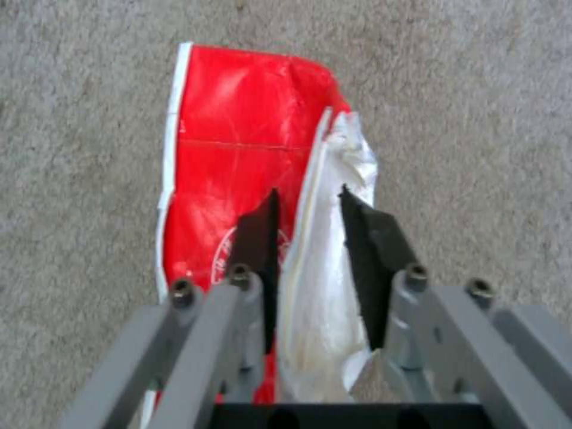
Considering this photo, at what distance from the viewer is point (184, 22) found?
6.52 inches

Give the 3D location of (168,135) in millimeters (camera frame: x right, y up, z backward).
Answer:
(-62, 31, -152)

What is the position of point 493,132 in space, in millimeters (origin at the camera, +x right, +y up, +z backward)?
(112, 33, -156)

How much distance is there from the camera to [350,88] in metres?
0.160

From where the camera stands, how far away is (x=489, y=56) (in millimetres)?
160

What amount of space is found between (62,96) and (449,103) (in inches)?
8.46

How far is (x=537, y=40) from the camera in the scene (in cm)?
16.1

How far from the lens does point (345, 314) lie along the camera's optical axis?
12.1 cm

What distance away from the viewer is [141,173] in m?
0.156

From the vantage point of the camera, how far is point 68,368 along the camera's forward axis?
0.146m

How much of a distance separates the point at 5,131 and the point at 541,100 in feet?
0.965

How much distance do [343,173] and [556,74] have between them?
13.2 centimetres

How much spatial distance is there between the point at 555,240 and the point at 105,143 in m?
0.241

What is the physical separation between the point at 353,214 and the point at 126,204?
0.390 ft

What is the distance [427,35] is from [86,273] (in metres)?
0.209

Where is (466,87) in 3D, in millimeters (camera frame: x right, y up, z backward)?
(99, 53, -159)

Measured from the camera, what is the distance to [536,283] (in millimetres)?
147

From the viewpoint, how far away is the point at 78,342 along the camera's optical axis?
148 millimetres
